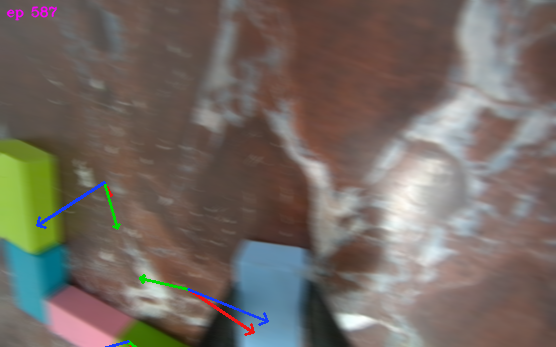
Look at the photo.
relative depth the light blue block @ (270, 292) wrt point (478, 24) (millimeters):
22
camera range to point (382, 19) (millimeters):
65
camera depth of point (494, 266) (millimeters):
75
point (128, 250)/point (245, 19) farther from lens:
point (128, 250)
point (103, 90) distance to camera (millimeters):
95
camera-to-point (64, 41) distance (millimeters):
93
